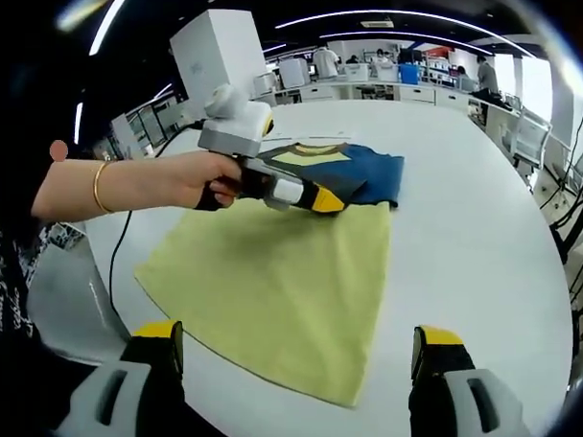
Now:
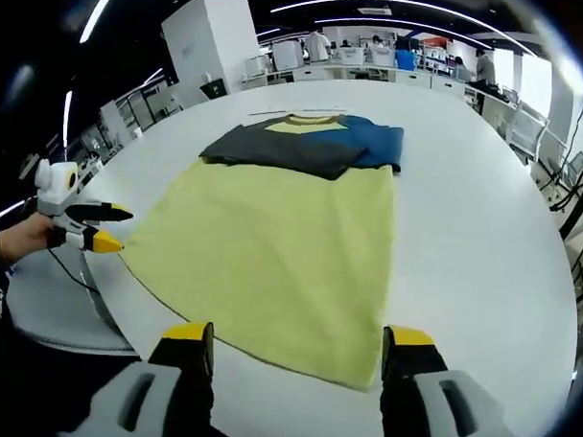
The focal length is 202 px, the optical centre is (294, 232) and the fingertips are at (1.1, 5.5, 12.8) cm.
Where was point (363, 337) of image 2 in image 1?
[353, 362]
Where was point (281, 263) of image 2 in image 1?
[283, 294]
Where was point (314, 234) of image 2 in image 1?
[314, 270]
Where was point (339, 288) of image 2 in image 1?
[334, 317]
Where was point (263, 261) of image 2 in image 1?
[267, 292]
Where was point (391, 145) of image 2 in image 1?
[390, 177]
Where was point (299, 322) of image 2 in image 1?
[297, 347]
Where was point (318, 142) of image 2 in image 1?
[321, 175]
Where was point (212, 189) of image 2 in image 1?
[221, 222]
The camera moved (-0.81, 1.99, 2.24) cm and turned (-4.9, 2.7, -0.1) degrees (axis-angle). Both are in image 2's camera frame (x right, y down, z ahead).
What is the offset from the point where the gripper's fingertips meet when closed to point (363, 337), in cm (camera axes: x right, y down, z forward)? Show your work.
In image 1: (353, 362)
Lens distortion: significant, but it mostly cancels in the depth
With the camera's turn undone = (353, 362) rotated by (4.9, -2.7, 0.1) degrees = (340, 338)
Shift in x = 340 - 363 = -23 px
Pixels from centre = 340 - 294 = 46 px
Depth = (focal length * move right - pixels from centre * move ahead) / shift = (202 * (-0.81) - 46 * 2.24) / (-23) = (-163.62 - 103.04) / (-23) = -266.66 / (-23) = 11.6 cm
Right of the camera ≈ 4.6 cm
Down from the camera ≈ 7.0 cm
Offset = (right, down, depth) - fingertips = (4.6, 7.0, 11.6) - (1.1, 5.5, 12.8) = (3.5, 1.5, -1.2) cm
Between the fingers? maybe
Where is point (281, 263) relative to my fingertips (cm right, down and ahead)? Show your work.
In image 1: (283, 294)
Lens distortion: too large to triangulate
Estimated depth ≈ 17.0 cm
Right of the camera = (x - centre x) * depth / focal length = (281 - 294) * 17.0 / 202 = -1.1 cm
Down from the camera = (y - centre y) * depth / focal length = (263 - 232) * 17.0 / 202 = 2.6 cm
Offset = (right, down, depth) - fingertips = (-1.1, 2.6, 17.0) - (1.1, 5.5, 12.8) = (-2.2, -2.9, 4.2) cm
Between the fingers? no
